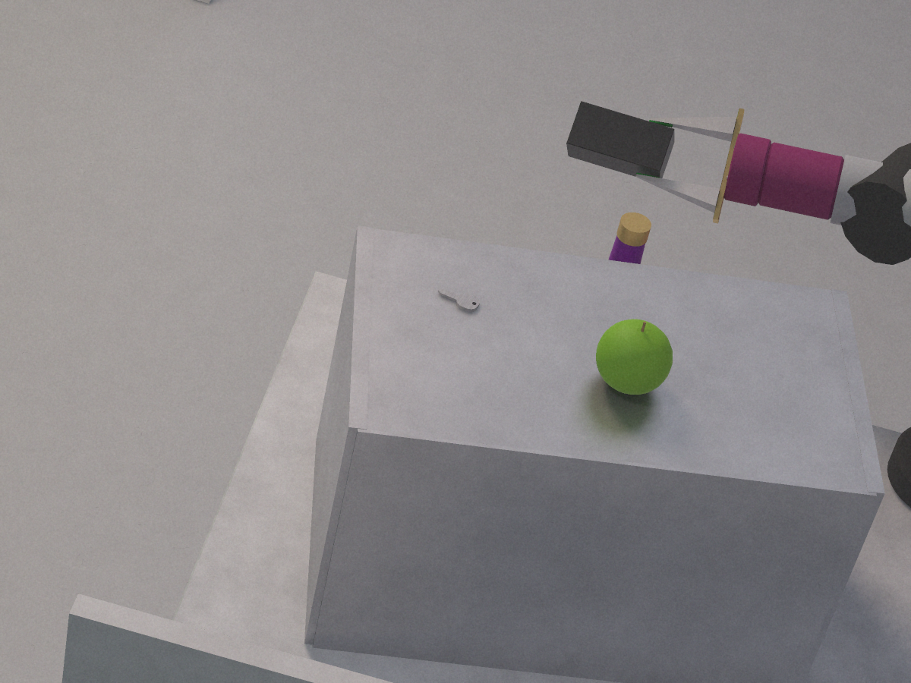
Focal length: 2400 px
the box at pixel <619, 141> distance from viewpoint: 2.55 m
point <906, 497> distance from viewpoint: 2.49 m
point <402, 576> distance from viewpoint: 2.15 m
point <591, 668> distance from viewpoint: 2.24 m
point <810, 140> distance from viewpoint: 4.37 m
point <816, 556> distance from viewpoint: 2.14 m
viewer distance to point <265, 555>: 2.29 m
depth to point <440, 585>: 2.16 m
